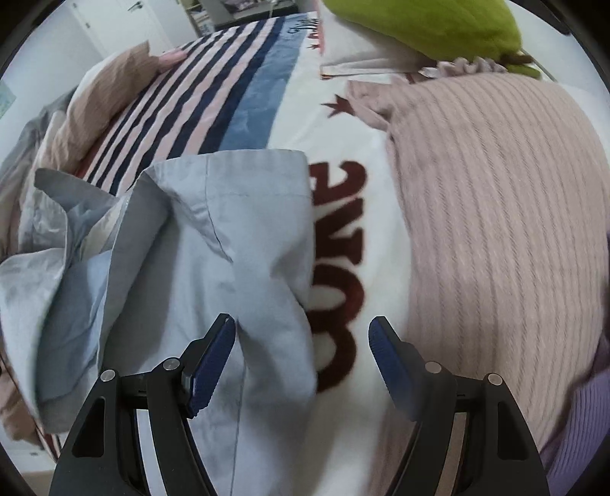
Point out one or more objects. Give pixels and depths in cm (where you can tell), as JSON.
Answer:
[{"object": "shirt", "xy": [214, 248]}, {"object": "pink ribbed sweater", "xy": [496, 229], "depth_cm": 8.9}]

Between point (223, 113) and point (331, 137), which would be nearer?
point (331, 137)

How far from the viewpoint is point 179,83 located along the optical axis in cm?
35.8

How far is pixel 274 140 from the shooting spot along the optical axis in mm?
230

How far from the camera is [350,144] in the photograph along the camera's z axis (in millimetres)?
205

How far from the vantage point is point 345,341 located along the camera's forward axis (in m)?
0.160

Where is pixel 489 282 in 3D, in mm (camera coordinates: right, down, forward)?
(93, 12, 87)

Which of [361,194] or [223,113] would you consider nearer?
[361,194]

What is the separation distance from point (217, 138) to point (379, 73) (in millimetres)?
233

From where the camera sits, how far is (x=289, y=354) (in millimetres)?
122

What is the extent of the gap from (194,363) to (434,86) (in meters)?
0.243

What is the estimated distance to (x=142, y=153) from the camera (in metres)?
0.289

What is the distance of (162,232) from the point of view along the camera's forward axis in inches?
7.07

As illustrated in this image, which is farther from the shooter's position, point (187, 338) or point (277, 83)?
point (277, 83)

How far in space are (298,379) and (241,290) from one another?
60 millimetres

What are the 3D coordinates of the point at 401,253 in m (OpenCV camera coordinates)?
(0.077, -0.004, 0.168)

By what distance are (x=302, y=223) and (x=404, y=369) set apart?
0.314 feet

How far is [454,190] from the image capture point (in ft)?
0.354
